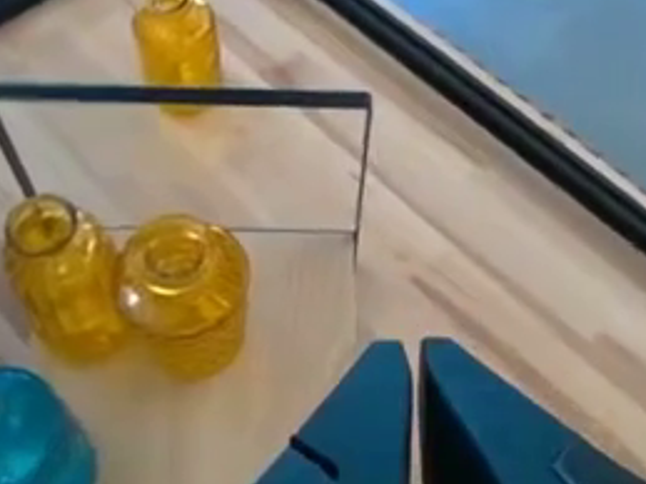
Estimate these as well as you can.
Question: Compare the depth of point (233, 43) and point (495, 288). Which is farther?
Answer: Point (233, 43) sits farther back.

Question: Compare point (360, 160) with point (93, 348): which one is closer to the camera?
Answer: Should be point (93, 348).

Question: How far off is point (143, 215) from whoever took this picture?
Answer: Maybe 58.9 centimeters.

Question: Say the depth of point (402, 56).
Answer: I'd say 66.5 centimeters.

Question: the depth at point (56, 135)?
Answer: I'd estimate 62.5 centimeters.

